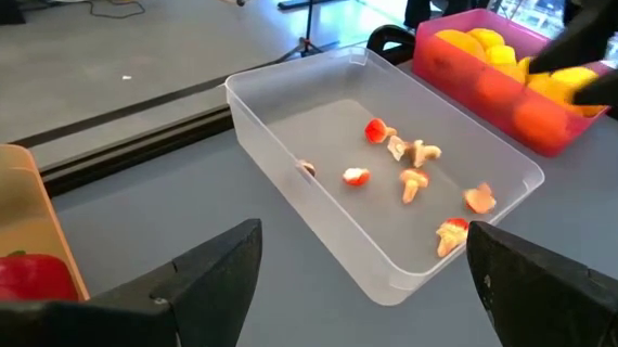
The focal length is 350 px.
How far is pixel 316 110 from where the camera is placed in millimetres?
425

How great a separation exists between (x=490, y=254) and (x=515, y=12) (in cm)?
312.2

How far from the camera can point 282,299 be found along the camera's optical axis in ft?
0.858

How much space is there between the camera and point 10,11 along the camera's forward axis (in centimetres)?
220.0

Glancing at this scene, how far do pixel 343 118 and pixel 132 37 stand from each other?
2337 mm

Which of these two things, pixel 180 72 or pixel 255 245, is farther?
pixel 180 72

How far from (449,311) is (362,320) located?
7.1 cm

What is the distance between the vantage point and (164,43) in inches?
89.61

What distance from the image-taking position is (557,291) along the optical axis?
0.062m

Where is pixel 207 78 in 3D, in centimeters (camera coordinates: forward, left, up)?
(205.0, 58.0, 54.5)

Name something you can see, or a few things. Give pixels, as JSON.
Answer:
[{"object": "clear basket", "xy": [290, 132]}]

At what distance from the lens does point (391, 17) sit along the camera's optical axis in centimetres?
293.8

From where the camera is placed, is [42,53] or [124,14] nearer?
[42,53]

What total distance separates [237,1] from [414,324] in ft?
10.044

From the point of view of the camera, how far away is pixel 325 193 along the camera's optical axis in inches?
9.78

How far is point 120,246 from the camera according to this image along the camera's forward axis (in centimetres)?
27.8

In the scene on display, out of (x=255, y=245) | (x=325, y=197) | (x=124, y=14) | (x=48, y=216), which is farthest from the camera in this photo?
(x=124, y=14)

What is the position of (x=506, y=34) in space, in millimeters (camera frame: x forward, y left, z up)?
(562, -325, 229)
